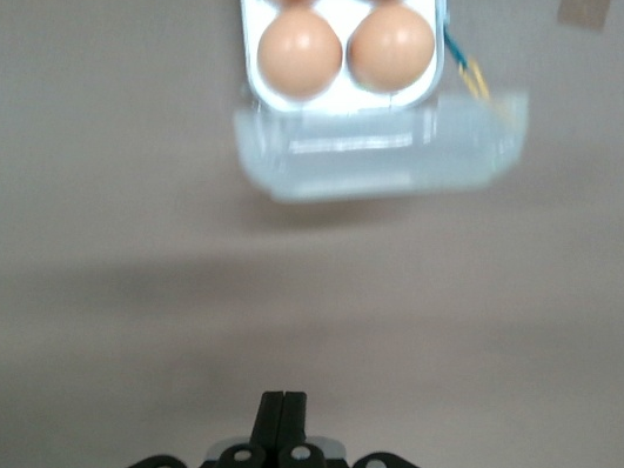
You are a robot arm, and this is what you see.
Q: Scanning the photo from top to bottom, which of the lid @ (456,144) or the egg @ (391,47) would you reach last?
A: the lid
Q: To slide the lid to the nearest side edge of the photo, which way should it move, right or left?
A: right
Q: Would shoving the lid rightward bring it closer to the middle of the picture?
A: no
